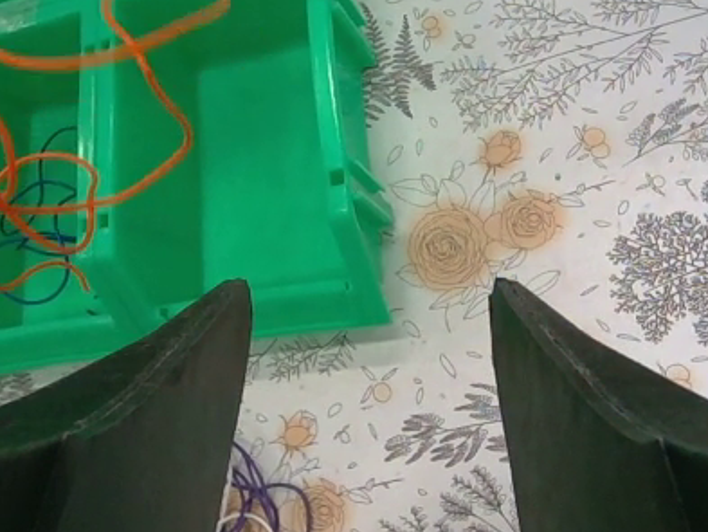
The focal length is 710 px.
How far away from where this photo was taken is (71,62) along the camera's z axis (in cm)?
38.7

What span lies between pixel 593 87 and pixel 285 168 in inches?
6.49

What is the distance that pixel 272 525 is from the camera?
35.5 centimetres

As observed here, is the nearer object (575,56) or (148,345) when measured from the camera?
(148,345)

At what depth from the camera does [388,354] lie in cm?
35.1

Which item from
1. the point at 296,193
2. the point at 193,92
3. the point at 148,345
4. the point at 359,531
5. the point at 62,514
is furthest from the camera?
the point at 193,92

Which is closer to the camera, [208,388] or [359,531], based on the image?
[208,388]

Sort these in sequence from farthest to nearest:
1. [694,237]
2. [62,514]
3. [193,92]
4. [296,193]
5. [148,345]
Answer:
[193,92] → [296,193] → [694,237] → [148,345] → [62,514]

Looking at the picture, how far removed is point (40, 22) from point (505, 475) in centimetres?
31.8

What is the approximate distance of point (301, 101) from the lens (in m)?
0.387

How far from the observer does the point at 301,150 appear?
0.382 metres

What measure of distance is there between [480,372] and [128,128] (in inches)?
8.02

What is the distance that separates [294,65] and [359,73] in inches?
1.66

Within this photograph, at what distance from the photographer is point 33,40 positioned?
370mm

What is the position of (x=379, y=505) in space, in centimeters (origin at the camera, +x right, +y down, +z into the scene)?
(1.2, 11.1, 34.0)

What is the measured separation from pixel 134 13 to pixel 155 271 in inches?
5.14

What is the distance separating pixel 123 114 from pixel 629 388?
0.984 feet

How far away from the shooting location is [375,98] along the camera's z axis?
37.7cm

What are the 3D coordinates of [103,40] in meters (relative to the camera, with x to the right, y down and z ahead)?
(-0.123, -0.110, 0.341)

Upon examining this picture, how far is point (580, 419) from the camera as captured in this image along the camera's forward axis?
8.5 centimetres

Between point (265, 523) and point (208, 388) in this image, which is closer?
point (208, 388)

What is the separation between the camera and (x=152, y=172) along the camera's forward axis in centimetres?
35.3

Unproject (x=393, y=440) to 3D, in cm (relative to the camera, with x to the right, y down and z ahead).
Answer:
(1.9, 8.2, 34.3)
